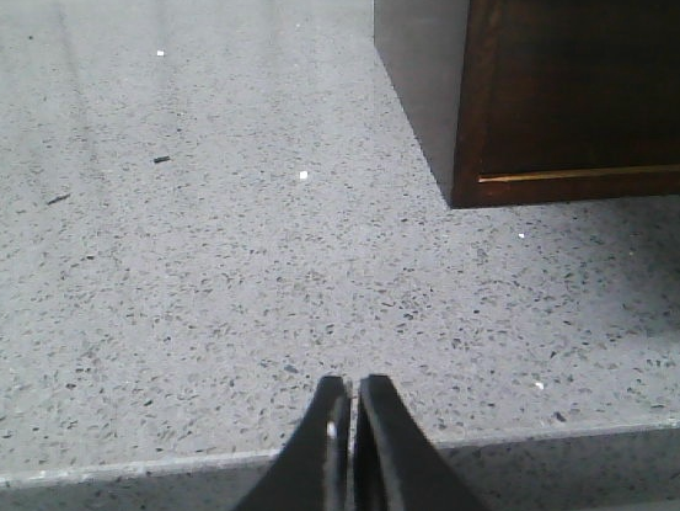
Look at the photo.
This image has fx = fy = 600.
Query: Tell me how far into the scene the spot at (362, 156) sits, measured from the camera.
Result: 0.311 m
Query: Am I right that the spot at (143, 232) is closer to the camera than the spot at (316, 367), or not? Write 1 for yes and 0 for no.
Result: 0
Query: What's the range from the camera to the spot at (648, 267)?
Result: 0.227 m
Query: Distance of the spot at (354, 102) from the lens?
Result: 0.370 m
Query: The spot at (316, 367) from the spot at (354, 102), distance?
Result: 0.220 m
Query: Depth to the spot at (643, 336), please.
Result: 0.199 m
